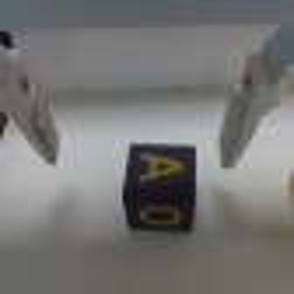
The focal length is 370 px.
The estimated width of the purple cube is 34 millimeters.
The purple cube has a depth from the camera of 177 millimeters.
